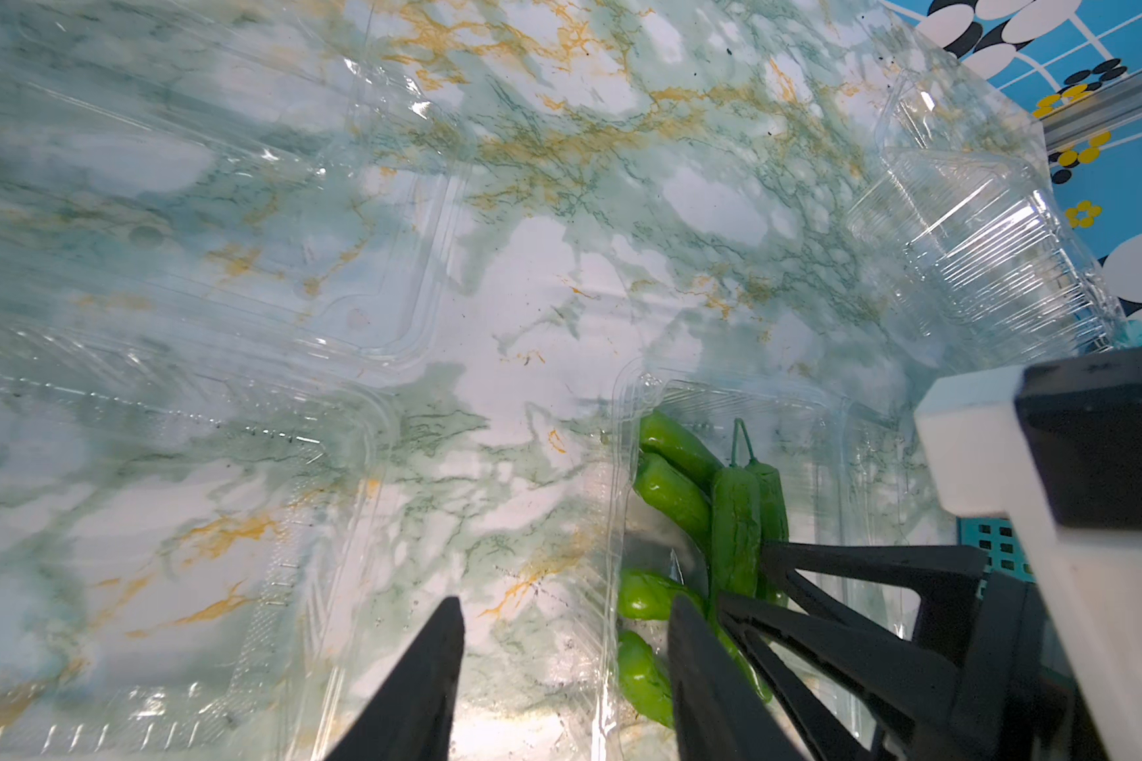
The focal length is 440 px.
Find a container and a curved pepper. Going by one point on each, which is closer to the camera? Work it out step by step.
Container: pixel (836, 448), depth ≈ 30.4 cm
Curved pepper: pixel (665, 439), depth ≈ 21.9 cm
Depths: 21.9 < 30.4
Answer: curved pepper
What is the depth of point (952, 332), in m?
0.391
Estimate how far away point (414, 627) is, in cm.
17.9
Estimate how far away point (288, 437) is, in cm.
16.8
